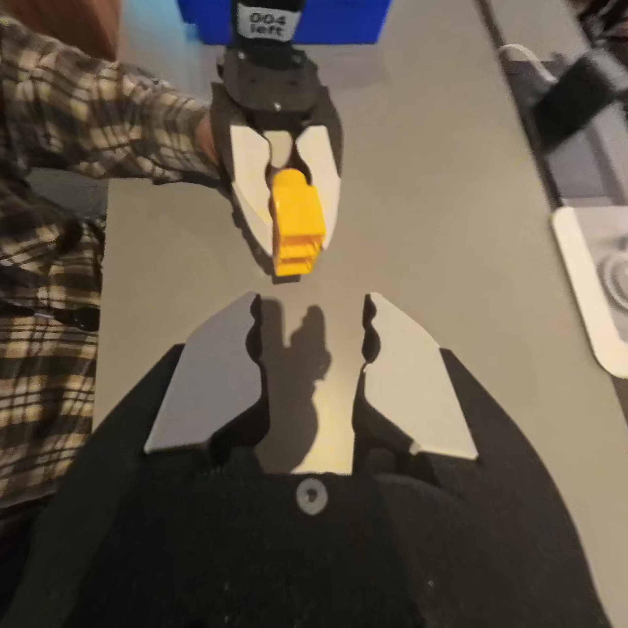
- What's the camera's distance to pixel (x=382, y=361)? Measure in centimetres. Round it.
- 9 cm
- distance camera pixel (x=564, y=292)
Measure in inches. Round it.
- 13 in
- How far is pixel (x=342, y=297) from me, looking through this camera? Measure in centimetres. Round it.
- 31 cm
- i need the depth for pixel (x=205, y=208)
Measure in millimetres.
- 325 mm
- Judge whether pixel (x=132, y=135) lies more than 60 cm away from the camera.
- nope
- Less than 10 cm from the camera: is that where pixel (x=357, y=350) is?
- nope
